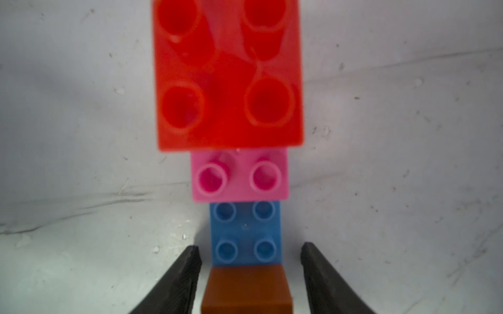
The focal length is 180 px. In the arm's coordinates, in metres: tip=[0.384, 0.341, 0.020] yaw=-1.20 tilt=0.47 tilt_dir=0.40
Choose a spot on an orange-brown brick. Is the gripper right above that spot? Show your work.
Orange-brown brick: at (243, 289)
Going straight down, the gripper lands at: (249, 254)
Offset right in the image ≈ -0.002 m
Offset up in the image ≈ 0.004 m
Image right, in the arm's axes = (cos(yaw), sin(yaw)) = (cos(-1.20), sin(-1.20)) = (0.362, -0.932)
Image up, in the arm's axes = (-sin(yaw), cos(yaw)) = (0.932, 0.362)
Move = offset right · image right + offset up · image up = -0.002 · (0.362, -0.932) + 0.004 · (0.932, 0.362) = (0.003, 0.003) m
Target = tip + move = (0.384, 0.341) + (0.003, 0.003) = (0.387, 0.344) m
Length of the move = √(0.003² + 0.003²) = 0.004 m
Lined up (within 0.02 m)? 0.004 < 0.02, so yes
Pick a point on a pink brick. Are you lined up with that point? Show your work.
Pink brick: at (245, 174)
Going straight down, the gripper lands at: (249, 254)
Offset right in the image ≈ -0.001 m
Offset up in the image ≈ 0.044 m
Image right, in the arm's axes = (cos(yaw), sin(yaw)) = (cos(-1.20), sin(-1.20)) = (0.362, -0.932)
Image up, in the arm's axes = (-sin(yaw), cos(yaw)) = (0.932, 0.362)
Move = offset right · image right + offset up · image up = -0.001 · (0.362, -0.932) + 0.044 · (0.932, 0.362) = (0.041, 0.017) m
Target = tip + move = (0.384, 0.341) + (0.041, 0.017) = (0.425, 0.358) m
Length of the move = √(0.041² + 0.017²) = 0.044 m
Lined up (within 0.02 m)? 0.044 ≥ 0.02, so no
